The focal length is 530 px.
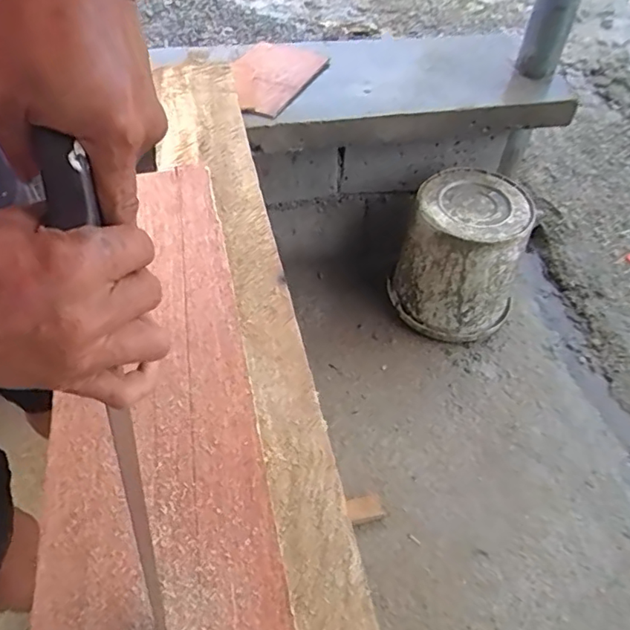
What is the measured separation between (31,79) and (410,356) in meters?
1.085

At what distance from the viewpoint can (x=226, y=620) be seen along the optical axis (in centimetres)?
40.1

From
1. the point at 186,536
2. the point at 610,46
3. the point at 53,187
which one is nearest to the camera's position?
the point at 53,187

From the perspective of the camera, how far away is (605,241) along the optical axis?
4.598ft

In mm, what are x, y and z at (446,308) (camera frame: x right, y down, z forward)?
(299, -14, 1206)

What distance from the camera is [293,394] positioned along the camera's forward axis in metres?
0.549

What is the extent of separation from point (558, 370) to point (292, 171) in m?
0.778

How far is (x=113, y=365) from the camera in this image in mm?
260

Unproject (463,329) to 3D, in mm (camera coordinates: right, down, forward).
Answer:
(346, 34, 1233)

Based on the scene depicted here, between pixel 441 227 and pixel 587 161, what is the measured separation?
2.817 ft

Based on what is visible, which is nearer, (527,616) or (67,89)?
(67,89)

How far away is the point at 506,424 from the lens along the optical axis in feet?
3.702

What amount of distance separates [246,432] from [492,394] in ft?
2.705

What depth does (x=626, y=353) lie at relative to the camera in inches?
49.18

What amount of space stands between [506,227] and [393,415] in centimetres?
45.8

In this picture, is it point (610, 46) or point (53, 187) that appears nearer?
point (53, 187)

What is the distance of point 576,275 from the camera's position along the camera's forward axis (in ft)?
4.536

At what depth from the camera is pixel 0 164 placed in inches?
17.27

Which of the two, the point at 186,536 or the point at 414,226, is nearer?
the point at 186,536

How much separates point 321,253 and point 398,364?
384 millimetres

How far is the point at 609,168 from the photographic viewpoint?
5.305 ft

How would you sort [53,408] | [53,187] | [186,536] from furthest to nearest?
[53,408] → [186,536] → [53,187]

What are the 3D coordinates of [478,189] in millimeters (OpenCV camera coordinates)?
(361, -276, 1164)
